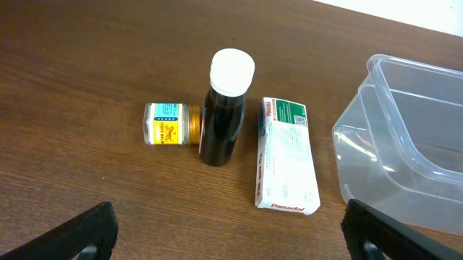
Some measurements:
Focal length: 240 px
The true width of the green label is 35 millimetres.
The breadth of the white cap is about 30 millimetres.
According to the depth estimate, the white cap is 160 millimetres from the camera.
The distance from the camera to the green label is 256 millimetres.
